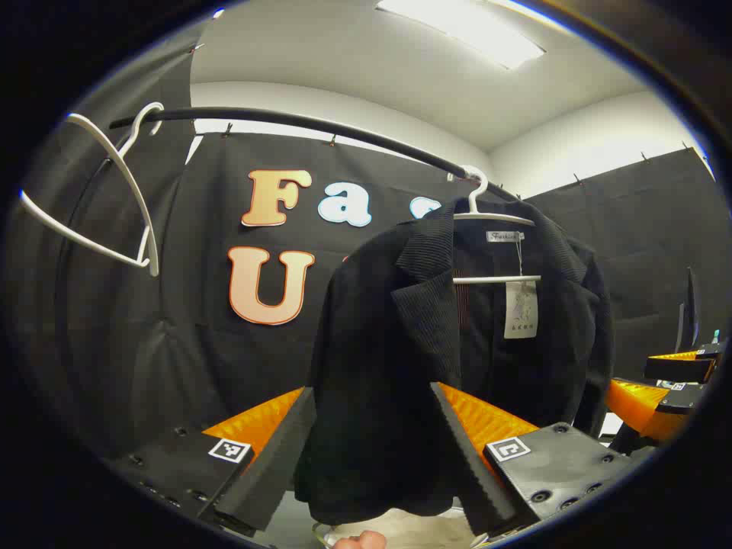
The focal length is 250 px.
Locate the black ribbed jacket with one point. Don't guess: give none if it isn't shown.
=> column 418, row 335
